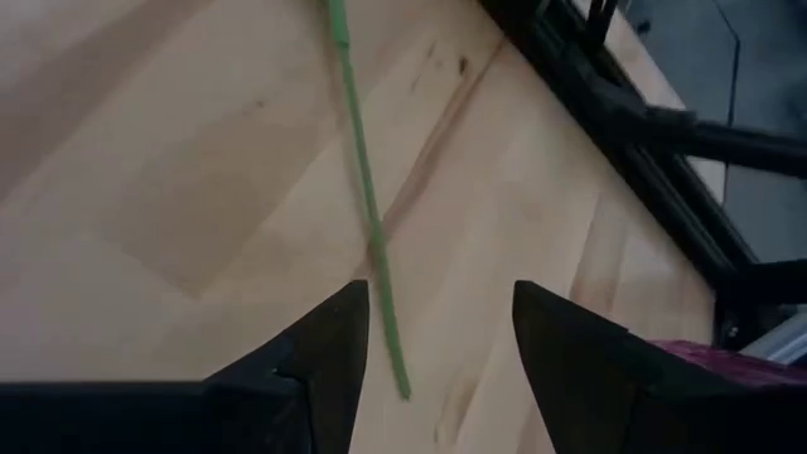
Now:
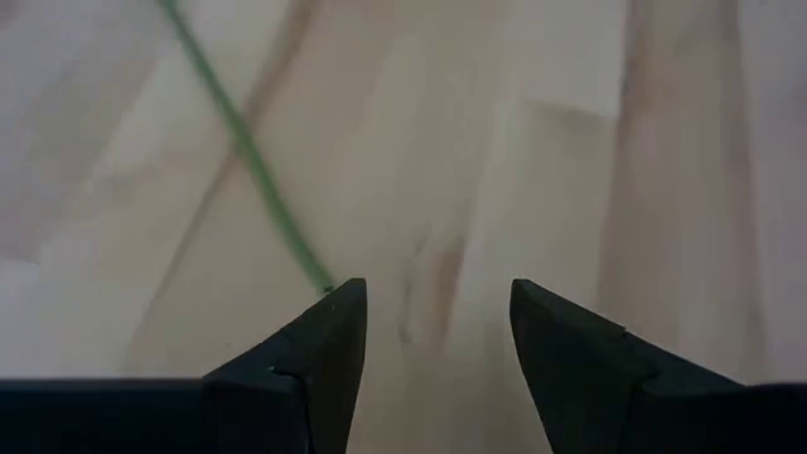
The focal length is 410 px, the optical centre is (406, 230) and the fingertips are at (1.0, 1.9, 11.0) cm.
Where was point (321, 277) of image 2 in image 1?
[403, 385]
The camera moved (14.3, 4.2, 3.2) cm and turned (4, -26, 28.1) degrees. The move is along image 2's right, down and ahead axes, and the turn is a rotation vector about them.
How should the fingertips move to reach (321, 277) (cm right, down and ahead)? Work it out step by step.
Match in image 1: (403, 385)
Lens distortion: small
Without the rotation = (403, 385) rotated by (-4, 26, -28.1) degrees = (699, 374)
Parallax in x = 699 − 321 = 378 px
Pixels from centre = 699 − 406 = 293 px
Depth = (focal length × move right − pixels from centre × move ahead) / parallax = (410 × 14.3 − 293 × 3.2) / 378 = (5863 − 937.6) / 378 = 4925.4 / 378 = 13.0 cm
Right of the camera = (x − centre x) × depth / focal length = (321 − 406) × 13.0 / 410 = -2.7 cm
Down from the camera = (y − centre y) × depth / focal length = (277 − 230) × 13.0 / 410 = 1.5 cm
Offset = (right, down, depth) − fingertips = (-2.7, 1.5, 13.0) − (1.0, 1.9, 11.0) = (-3.7, -0.4, 2.0) cm
Would the fingertips close on that exact spot? no
